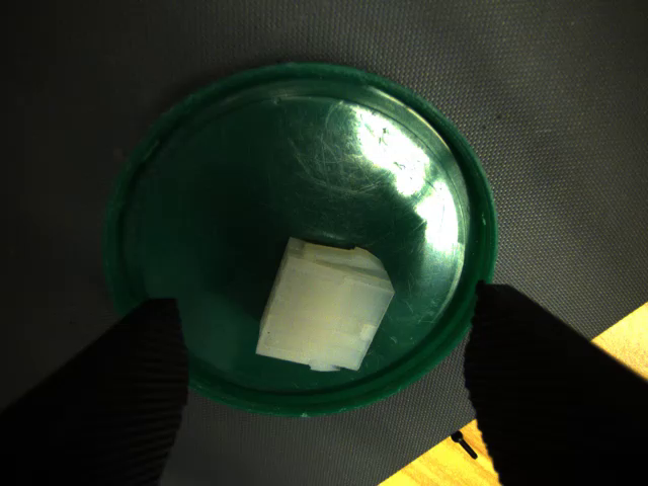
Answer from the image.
Along the camera's viewing axis, the point at (156, 87) is 10.3 cm out.
Given the point at (501, 254) and the point at (198, 85), the farther one from the lens is the point at (501, 254).
From where the picture was taken, the point at (409, 50) is about 11.1 cm away.
Seen from the camera, the point at (363, 241) lies at a depth of 12.9 cm.
The estimated depth of the point at (257, 60) from the camera is 10.8 cm.
